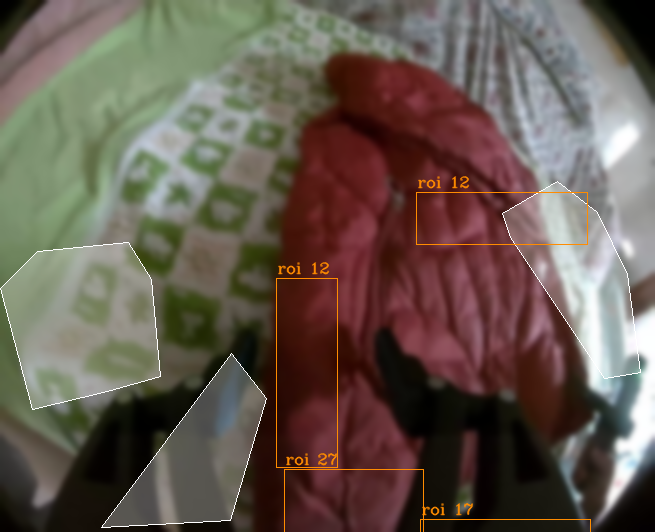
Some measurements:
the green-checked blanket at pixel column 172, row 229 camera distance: 158 mm
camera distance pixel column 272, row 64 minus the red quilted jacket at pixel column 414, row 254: 102 mm
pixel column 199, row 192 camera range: 176 mm
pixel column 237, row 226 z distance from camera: 179 mm
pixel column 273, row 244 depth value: 185 mm
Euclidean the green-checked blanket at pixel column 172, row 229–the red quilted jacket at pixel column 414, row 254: 183 mm
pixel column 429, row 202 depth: 216 mm
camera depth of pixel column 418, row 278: 181 mm
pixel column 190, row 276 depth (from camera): 154 mm
